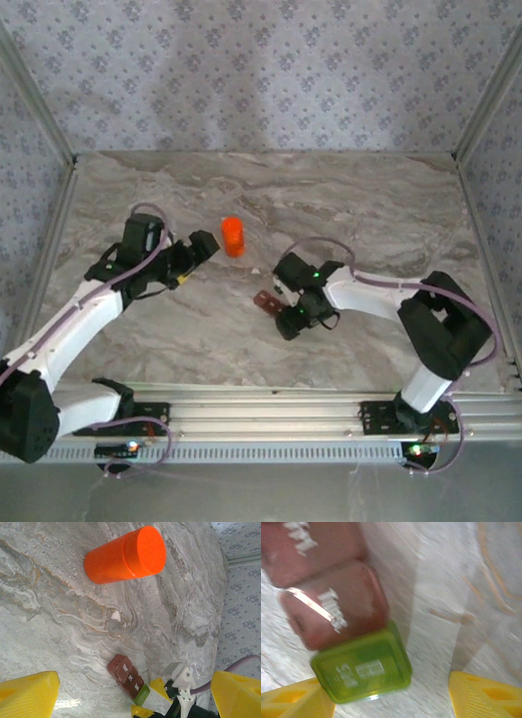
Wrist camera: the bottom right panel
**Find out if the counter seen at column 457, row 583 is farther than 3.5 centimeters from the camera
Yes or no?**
yes

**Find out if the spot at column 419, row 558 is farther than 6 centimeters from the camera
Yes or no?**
yes

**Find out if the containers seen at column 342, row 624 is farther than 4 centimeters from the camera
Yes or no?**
yes

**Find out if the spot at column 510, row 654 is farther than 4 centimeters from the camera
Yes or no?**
yes

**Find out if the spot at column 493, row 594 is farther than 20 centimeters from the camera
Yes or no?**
no

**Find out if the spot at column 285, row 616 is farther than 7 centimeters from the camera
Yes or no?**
yes

